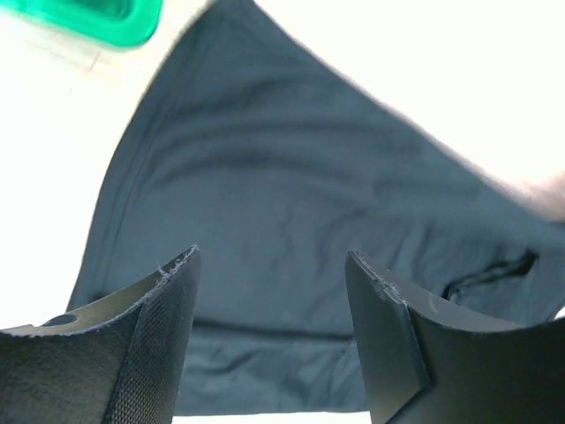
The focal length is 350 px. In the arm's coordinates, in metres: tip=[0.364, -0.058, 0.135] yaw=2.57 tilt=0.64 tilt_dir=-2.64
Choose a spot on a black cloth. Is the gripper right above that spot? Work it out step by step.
Black cloth: pixel (253, 158)
Spot straight below the gripper: (221, 188)
Offset right in the image ≈ 0.025 m
Offset up in the image ≈ 0.021 m
Image right, in the arm's axes = (cos(yaw), sin(yaw)) = (cos(2.57), sin(2.57)) = (-0.841, 0.541)
Image up, in the arm's axes = (-sin(yaw), cos(yaw)) = (-0.541, -0.841)
Move = offset right × image right + offset up × image up = 0.025 × (-0.841, 0.541) + 0.021 × (-0.541, -0.841) = (-0.032, -0.004) m
New position = tip + move = (0.364, -0.058) + (-0.032, -0.004) = (0.332, -0.062) m
Length of the move = √((-0.032)² + (-0.004)²) = 0.032 m
Lined up (within 0.02 m)? 0.032 ≥ 0.02, so no
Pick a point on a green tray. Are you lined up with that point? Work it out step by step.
Green tray: pixel (118, 22)
Spot straight below the gripper: (221, 188)
Offset right in the image ≈ -0.054 m
Offset up in the image ≈ 0.096 m
Image right, in the arm's axes = (cos(yaw), sin(yaw)) = (cos(2.57), sin(2.57)) = (-0.841, 0.541)
Image up, in the arm's axes = (-sin(yaw), cos(yaw)) = (-0.541, -0.841)
Move = offset right × image right + offset up × image up = -0.054 × (-0.841, 0.541) + 0.096 × (-0.541, -0.841) = (-0.007, -0.110) m
New position = tip + move = (0.364, -0.058) + (-0.007, -0.110) = (0.357, -0.168) m
Length of the move = √((-0.007)² + (-0.110)²) = 0.110 m
Lined up (within 0.02 m)? 0.110 ≥ 0.02, so no
